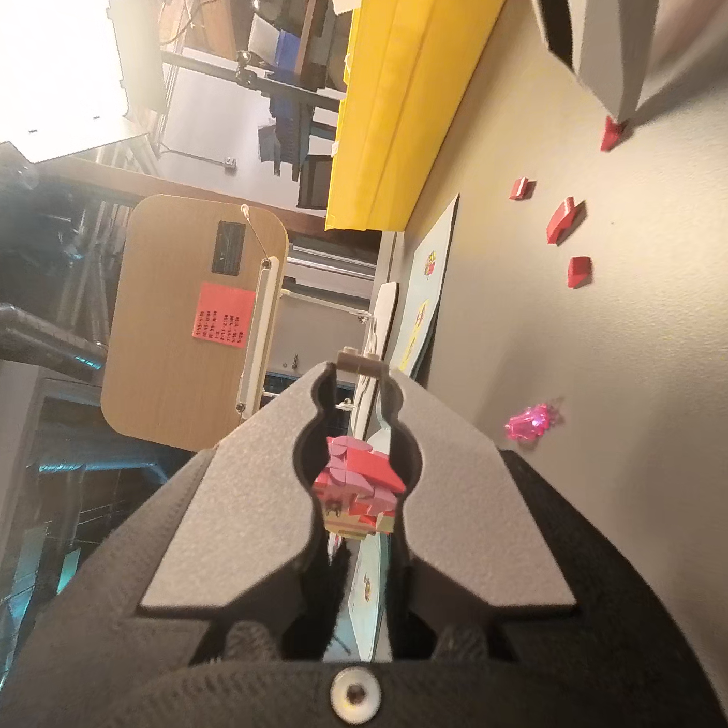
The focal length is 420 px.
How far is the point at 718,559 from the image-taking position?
0.083m

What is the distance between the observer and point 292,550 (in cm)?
6.8

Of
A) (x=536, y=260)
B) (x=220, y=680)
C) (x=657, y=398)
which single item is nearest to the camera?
(x=220, y=680)

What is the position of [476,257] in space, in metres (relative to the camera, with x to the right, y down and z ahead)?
(0.071, -0.065, 0.274)

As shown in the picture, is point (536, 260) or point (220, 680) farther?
point (536, 260)

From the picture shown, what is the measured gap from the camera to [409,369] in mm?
338

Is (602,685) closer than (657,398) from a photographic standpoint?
Yes

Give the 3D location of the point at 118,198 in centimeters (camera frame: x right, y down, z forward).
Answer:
(-169.1, -111.8, 302.0)

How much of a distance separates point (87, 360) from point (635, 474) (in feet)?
12.813

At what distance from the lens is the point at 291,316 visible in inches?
174.45

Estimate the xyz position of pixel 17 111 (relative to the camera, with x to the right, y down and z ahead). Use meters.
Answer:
(-0.566, -0.406, 0.732)

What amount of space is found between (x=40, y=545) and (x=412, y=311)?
431.9 centimetres

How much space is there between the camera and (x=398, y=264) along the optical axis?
56.8 cm

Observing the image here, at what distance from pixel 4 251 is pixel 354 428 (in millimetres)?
3644

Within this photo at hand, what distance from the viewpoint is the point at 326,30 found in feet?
7.342

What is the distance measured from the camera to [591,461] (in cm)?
12.7

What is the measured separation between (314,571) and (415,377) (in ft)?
0.957

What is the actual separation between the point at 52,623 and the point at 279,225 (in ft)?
1.872

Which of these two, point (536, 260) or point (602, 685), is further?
point (536, 260)

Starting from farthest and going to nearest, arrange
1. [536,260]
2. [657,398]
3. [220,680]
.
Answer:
[536,260]
[657,398]
[220,680]

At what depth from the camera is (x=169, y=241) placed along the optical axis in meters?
0.603

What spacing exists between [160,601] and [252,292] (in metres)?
0.547

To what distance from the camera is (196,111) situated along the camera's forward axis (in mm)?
5340
